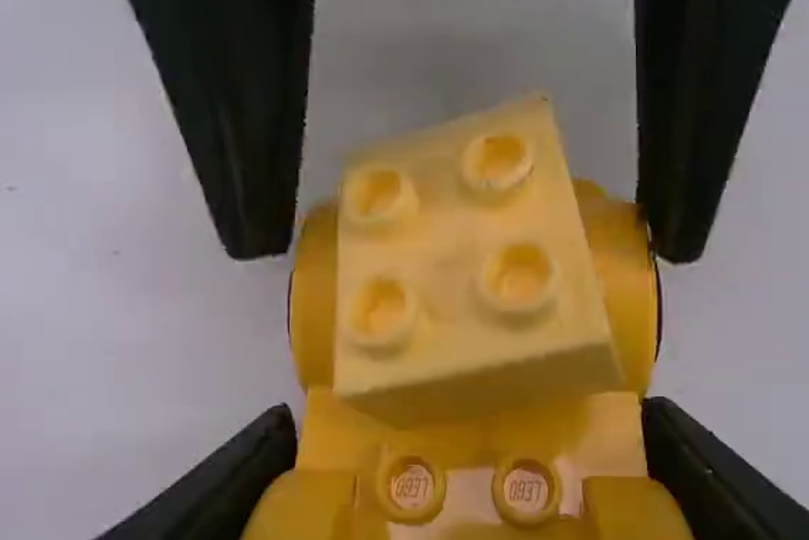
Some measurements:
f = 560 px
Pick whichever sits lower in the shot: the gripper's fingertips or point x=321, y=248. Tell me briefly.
In the shot, the gripper's fingertips appear lower than point x=321, y=248.

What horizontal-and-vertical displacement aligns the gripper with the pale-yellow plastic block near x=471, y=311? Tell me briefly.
About 0.0cm to the right and 3.7cm up.

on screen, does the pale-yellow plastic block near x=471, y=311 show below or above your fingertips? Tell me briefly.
The pale-yellow plastic block near x=471, y=311 appears above the fingertips in the image.

